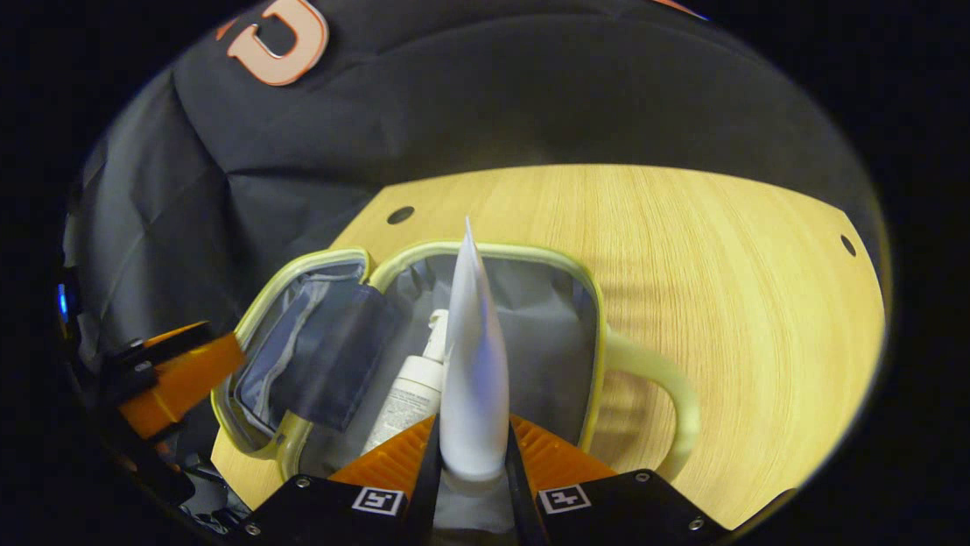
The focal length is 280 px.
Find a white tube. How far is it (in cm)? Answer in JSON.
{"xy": [474, 393], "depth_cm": 9.9}
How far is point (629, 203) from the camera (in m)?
0.289
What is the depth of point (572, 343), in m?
0.221
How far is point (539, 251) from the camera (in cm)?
21.4
